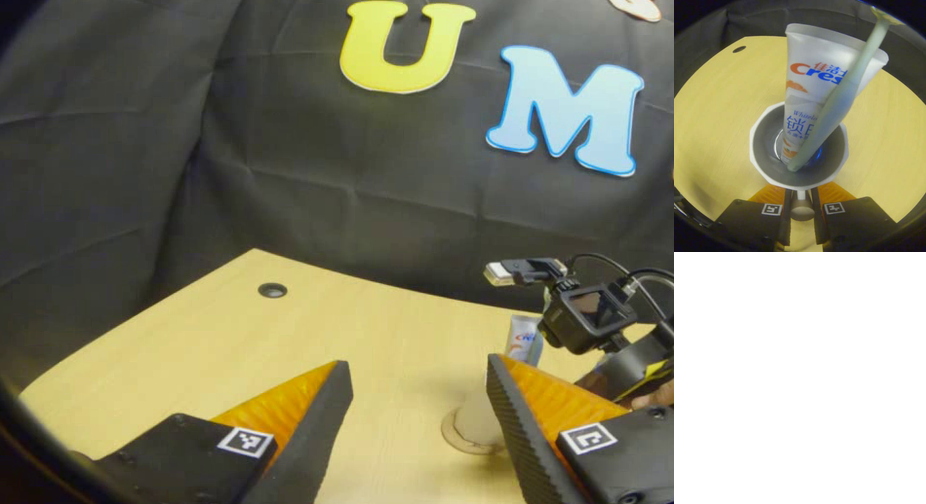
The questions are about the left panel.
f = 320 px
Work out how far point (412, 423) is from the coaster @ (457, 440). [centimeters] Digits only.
6.6

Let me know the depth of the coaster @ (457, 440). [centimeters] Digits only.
32.3

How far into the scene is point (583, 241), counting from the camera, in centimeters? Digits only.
63.1

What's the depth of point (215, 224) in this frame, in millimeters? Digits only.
1031

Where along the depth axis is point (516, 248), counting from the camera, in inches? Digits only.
28.2

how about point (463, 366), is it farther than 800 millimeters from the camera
No.

